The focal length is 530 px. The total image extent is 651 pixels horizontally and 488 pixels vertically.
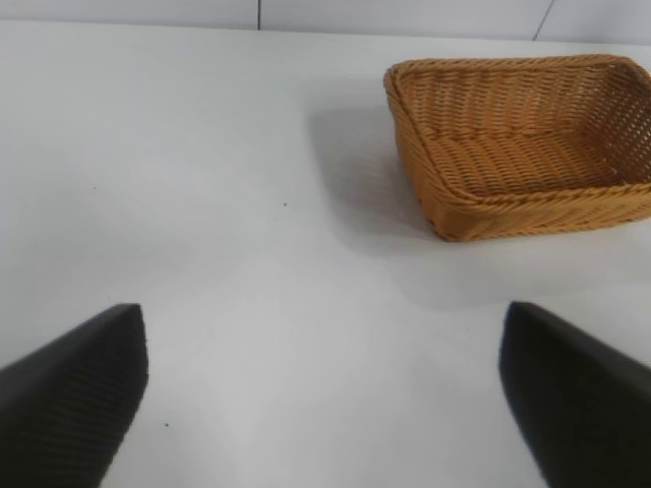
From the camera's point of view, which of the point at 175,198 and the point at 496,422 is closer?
the point at 496,422

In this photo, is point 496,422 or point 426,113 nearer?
point 496,422

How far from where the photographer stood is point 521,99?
556mm

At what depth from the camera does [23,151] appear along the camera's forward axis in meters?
0.488

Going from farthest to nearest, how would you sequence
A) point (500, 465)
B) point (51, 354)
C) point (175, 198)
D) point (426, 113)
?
point (426, 113), point (175, 198), point (500, 465), point (51, 354)

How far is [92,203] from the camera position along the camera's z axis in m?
0.462

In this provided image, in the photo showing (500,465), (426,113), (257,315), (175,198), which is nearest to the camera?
(500,465)

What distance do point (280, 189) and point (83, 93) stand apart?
0.237 meters

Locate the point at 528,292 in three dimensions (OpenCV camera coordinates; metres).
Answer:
(0.173, 0.055, 0.464)

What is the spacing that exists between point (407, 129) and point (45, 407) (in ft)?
1.338

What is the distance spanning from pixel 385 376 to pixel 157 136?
32.0cm

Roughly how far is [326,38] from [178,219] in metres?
0.337

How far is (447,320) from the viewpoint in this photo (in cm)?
43.5

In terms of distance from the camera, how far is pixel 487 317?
1.450 ft

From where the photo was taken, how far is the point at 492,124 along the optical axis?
56.8cm

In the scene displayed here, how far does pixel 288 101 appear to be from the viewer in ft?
1.915

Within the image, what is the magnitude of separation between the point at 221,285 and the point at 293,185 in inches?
5.08

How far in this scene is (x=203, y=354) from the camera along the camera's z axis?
15.35 inches

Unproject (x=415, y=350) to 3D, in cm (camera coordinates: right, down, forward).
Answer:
(6.6, 9.5, 41.4)

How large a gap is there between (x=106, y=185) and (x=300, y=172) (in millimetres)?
178

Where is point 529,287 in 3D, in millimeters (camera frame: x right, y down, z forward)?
(176, 51, 467)

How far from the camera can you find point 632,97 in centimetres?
53.4

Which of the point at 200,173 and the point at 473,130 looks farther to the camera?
the point at 473,130
